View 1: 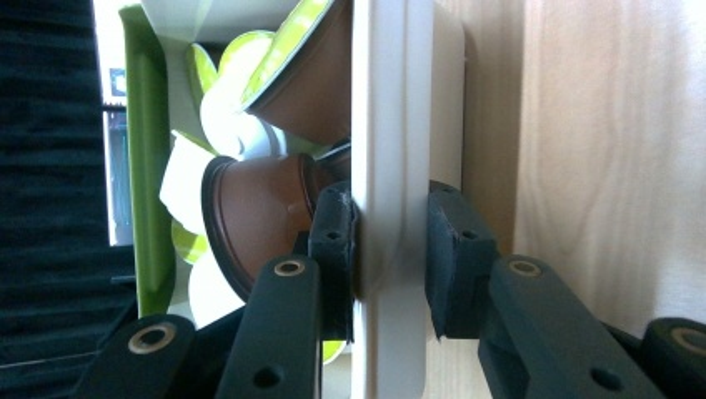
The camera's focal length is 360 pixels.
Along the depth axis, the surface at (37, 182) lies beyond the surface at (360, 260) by 150.1 cm.
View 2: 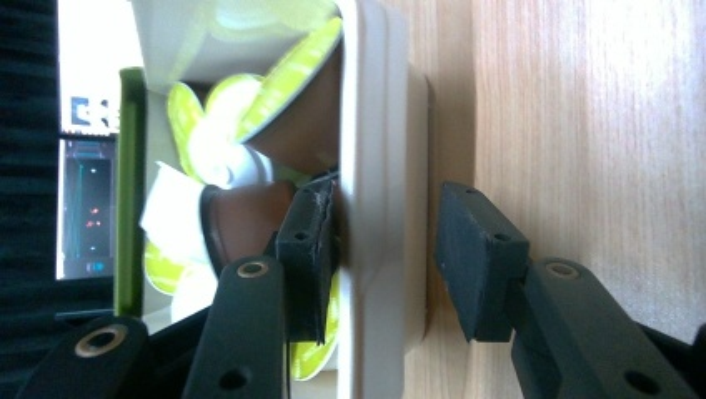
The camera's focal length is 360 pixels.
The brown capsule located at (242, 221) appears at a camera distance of 10.4 cm.
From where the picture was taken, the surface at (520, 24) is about 11.5 cm away.
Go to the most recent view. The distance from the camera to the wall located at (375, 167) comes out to 9.1 cm.
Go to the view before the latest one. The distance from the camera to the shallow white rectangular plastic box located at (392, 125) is 8.6 cm.
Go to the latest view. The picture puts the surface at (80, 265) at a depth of 145.9 cm.
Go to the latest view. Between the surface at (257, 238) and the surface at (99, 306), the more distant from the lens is the surface at (99, 306).
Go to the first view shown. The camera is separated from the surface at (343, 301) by 7.8 cm.
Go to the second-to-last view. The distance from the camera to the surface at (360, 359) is 9.1 cm.
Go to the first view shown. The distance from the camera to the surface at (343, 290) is 7.7 cm.
